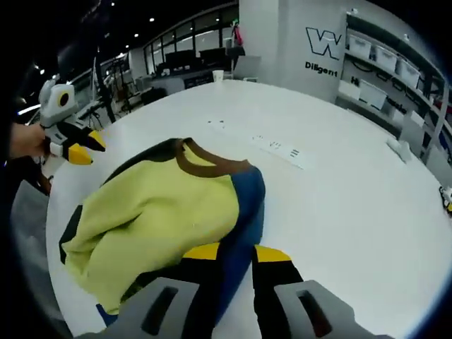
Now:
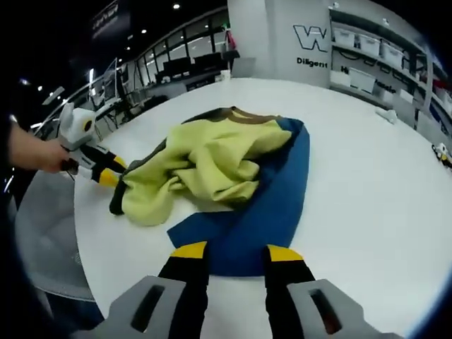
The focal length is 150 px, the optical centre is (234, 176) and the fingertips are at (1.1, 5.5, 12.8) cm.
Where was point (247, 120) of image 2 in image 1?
[198, 169]
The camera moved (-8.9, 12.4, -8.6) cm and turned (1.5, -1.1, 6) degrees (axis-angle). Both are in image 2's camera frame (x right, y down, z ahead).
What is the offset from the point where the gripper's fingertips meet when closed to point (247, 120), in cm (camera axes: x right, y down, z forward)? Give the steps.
In image 1: (198, 169)
Lens distortion: small
Without the rotation = (198, 169) rotated by (-1.5, 1.1, -6) degrees = (201, 177)
Parallax in y = 177 - 120 = 57 px
Pixels from centre = 177 - 176 = 1 px
Depth = (focal length × move down - pixels from centre × move ahead) / parallax = (150 × 12.4 - 1 × (-8.6)) / 57 = (1860 - (-8.6)) / 57 = 1868.6 / 57 = 32.8 cm
Right of the camera ≈ 3.1 cm
Down from the camera ≈ -13.0 cm
Offset = (right, down, depth) - fingertips = (3.1, -13.0, 32.8) - (1.1, 5.5, 12.8) = (2.0, -18.5, 20.0) cm
If I closed now, would that point be between the fingertips? no
